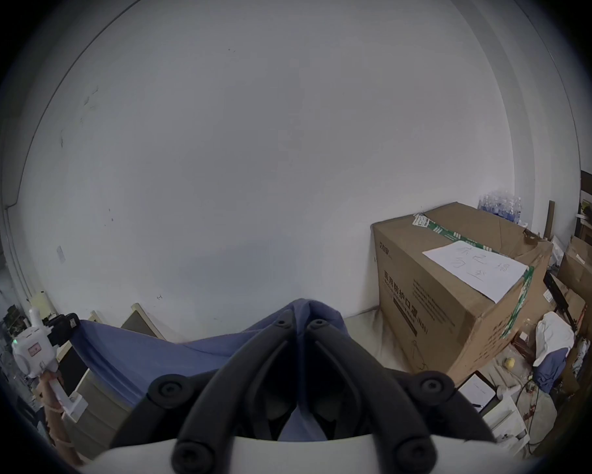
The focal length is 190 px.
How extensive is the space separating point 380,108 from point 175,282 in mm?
1315

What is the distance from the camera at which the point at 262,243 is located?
2.666ft

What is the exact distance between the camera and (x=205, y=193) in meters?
0.724

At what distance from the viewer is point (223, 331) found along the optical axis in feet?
3.253

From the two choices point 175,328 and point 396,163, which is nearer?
point 396,163

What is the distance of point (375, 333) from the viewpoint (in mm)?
795

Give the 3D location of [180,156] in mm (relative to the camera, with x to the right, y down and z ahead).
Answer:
(-502, -348, 660)

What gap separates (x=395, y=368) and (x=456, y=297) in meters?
0.508

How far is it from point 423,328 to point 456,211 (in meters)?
0.586

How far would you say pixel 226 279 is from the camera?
34.20 inches

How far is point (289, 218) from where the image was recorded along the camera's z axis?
777mm

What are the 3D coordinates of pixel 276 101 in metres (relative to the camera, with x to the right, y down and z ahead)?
(-0.079, -0.535, 0.605)

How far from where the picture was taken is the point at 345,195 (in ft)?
2.457

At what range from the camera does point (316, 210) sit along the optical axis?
0.770 m

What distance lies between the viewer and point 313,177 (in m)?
0.720

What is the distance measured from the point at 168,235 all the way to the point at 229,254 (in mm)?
333

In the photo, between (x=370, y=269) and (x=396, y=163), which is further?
(x=370, y=269)

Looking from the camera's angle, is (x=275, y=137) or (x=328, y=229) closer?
(x=275, y=137)

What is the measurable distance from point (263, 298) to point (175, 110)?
1.001m

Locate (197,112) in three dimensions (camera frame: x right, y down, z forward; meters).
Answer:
(-0.417, -0.525, 0.599)

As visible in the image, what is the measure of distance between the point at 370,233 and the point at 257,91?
79.2 centimetres
